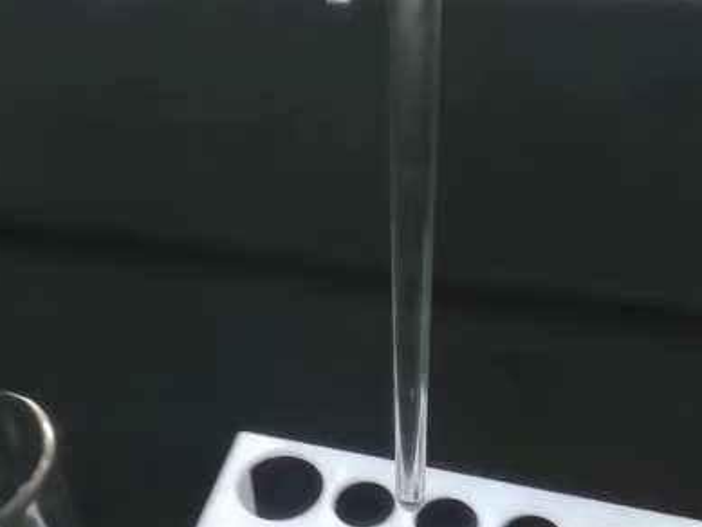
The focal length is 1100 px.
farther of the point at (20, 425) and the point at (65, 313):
the point at (65, 313)
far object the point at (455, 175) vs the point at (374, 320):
the point at (455, 175)
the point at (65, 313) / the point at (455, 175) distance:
24.6 centimetres
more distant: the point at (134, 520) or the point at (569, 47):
the point at (569, 47)
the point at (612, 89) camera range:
73.7 centimetres
